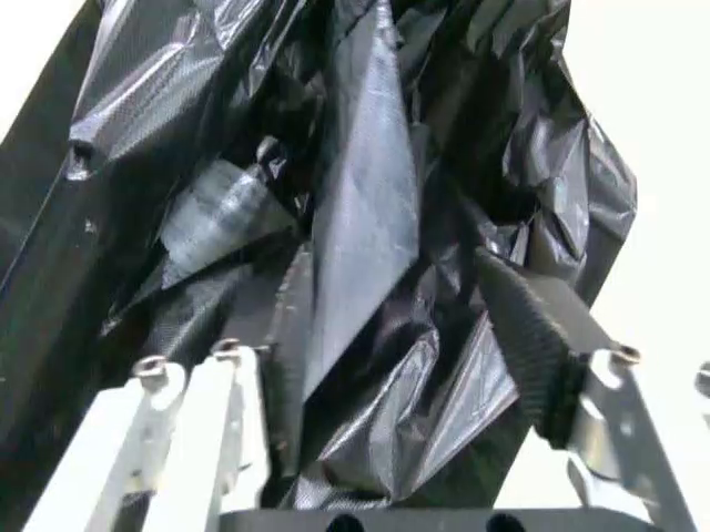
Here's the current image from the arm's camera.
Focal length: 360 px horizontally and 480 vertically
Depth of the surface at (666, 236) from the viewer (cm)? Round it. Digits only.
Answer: 27
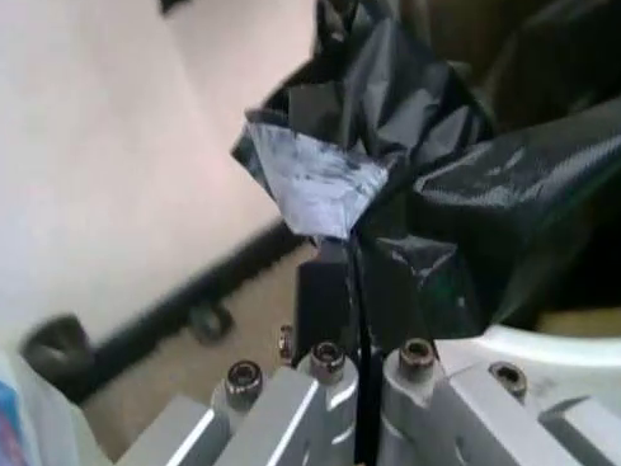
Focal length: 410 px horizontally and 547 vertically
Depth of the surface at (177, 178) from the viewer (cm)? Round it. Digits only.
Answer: 45
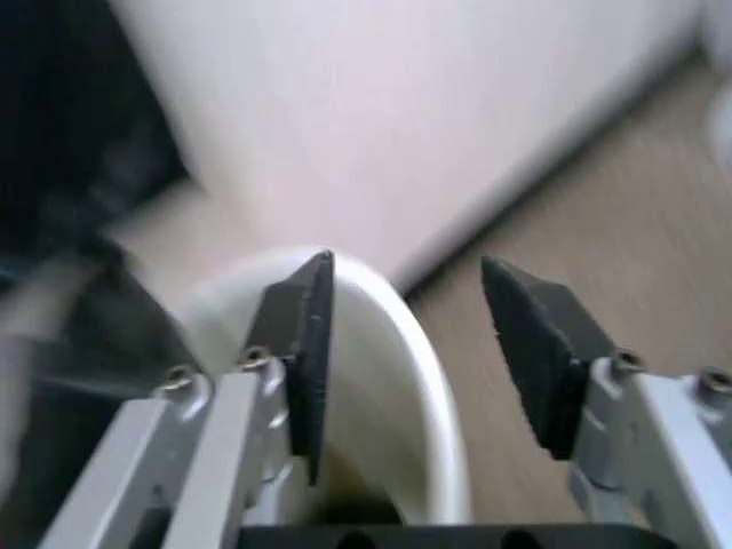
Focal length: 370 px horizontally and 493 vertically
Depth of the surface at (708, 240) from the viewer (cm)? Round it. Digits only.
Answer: 45
